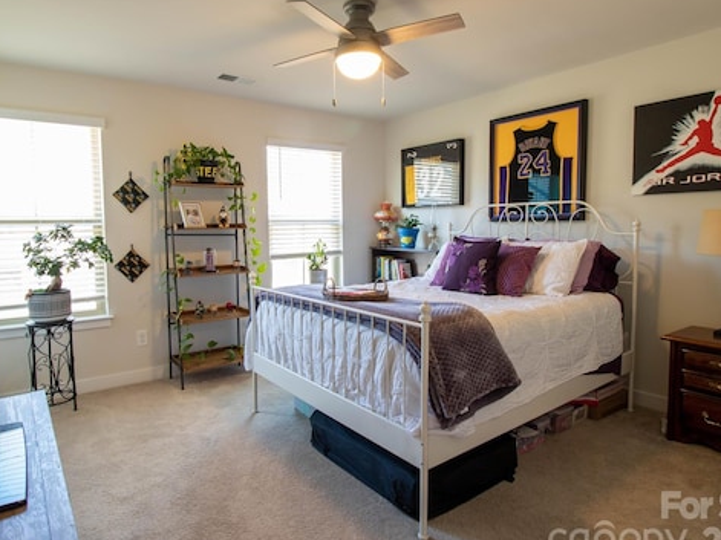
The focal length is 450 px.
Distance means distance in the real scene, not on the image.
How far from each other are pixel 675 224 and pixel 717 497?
66.4 inches

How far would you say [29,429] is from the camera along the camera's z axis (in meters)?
1.75

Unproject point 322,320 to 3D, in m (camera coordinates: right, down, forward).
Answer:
(-0.22, 0.27, 2.48)

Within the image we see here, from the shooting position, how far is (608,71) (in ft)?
11.2

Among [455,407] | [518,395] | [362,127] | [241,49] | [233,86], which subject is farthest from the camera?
[362,127]

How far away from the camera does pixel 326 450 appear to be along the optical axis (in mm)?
2612

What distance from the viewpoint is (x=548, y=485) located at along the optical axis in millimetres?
2399

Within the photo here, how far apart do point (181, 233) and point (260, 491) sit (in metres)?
2.38

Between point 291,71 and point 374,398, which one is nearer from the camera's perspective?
point 374,398

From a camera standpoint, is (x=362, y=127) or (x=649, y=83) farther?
(x=362, y=127)

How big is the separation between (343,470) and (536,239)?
2458mm

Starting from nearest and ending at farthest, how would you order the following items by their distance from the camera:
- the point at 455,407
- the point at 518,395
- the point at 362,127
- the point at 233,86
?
the point at 455,407 → the point at 518,395 → the point at 233,86 → the point at 362,127

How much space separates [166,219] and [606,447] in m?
3.57

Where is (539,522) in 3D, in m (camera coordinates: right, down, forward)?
(0.79, 1.12, 2.11)

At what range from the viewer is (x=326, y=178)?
4845 millimetres

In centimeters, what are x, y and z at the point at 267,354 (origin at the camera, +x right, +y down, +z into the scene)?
(-63, 56, 300)

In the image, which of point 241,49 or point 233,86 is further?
point 233,86

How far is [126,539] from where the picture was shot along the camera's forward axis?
1.93 meters

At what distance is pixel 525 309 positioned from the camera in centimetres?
260

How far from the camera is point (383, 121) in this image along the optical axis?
17.0ft

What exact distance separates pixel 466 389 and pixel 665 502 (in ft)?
3.88

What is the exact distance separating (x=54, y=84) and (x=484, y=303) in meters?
3.49

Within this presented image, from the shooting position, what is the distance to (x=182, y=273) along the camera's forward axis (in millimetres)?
3705
